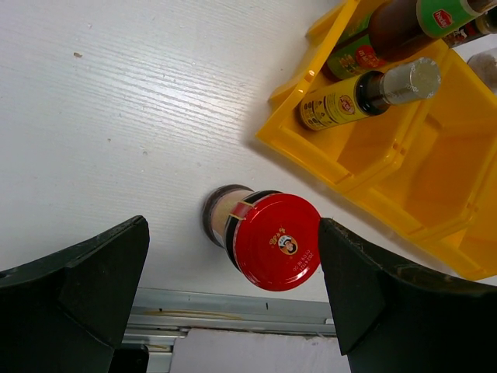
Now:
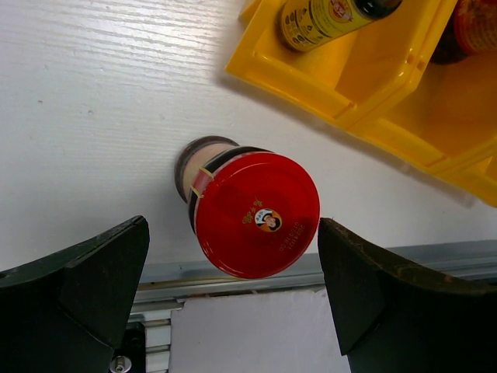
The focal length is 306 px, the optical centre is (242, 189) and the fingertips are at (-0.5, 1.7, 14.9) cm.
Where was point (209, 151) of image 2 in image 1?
[239, 194]
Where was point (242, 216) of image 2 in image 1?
[269, 238]
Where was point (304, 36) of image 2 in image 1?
[318, 120]
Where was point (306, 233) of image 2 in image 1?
[314, 260]
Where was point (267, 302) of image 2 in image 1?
[262, 343]
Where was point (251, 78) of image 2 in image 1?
[274, 144]
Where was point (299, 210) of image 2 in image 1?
[310, 240]
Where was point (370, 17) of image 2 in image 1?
[367, 113]
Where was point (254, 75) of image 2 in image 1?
[277, 142]
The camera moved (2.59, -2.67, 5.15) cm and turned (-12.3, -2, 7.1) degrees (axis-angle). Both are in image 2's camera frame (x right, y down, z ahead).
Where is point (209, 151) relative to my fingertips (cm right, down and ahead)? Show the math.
Match in image 1: (239, 194)
Lens distortion: small
Corrected for the turn = (239, 194) rotated by (12.3, 2, -7.1) degrees = (246, 127)
Disparity in x = 246 - 209 = 37 px
Pixels from centre = 246 - 242 = 4 px
Depth = (focal length × move right - pixels from centre × move ahead) / disparity = (306 × 2.59 - 4 × 5.15) / 37 = (792.54 - 20.6) / 37 = 771.94 / 37 = 20.9 cm
Right of the camera = (x - centre x) × depth / focal length = (209 - 242) × 20.9 / 306 = -2.3 cm
Down from the camera = (y - centre y) × depth / focal length = (151 - 189) × 20.9 / 306 = -2.6 cm
Offset = (right, down, depth) - fingertips = (-2.3, -2.6, 20.9) - (-0.5, 1.7, 14.9) = (-1.8, -4.3, 6.0) cm
Would closing now pinch that exact spot? no
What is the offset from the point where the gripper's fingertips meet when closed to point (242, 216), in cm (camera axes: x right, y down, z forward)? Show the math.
Match in image 1: (269, 238)
Lens distortion: small
Corrected for the turn = (269, 238) rotated by (12.3, 2, -7.1) degrees = (281, 168)
Disparity in y = 168 - 216 = -48 px
Pixels from centre = 168 - 189 = -21 px
Depth = (focal length × move down - pixels from centre × move ahead) / disparity = (306 × (-2.67) - (-21) × 5.15) / (-48) = (-817.02 - (-108.15)) / (-48) = -708.87 / (-48) = 14.8 cm
Right of the camera = (x - centre x) × depth / focal length = (242 - 242) × 14.8 / 306 = 0.0 cm
Down from the camera = (y - centre y) × depth / focal length = (216 - 189) × 14.8 / 306 = 1.3 cm
Offset = (right, down, depth) - fingertips = (0.0, 1.3, 14.8) - (-0.5, 1.7, 14.9) = (0.5, -0.4, -0.1) cm
Would closing now pinch that exact spot? yes
